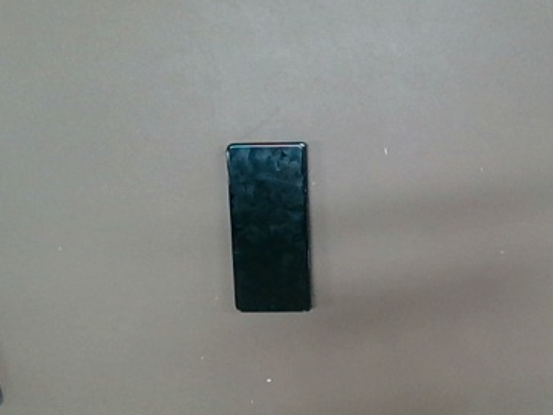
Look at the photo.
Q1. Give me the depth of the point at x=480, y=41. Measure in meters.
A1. 0.511 m

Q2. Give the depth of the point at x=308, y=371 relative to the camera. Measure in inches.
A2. 22.7 in

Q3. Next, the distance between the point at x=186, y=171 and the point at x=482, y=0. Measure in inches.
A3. 12.0 in

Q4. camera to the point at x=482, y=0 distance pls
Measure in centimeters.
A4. 50.6 cm

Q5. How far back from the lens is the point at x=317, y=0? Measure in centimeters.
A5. 52.5 cm

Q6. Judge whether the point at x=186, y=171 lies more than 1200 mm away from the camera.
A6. no

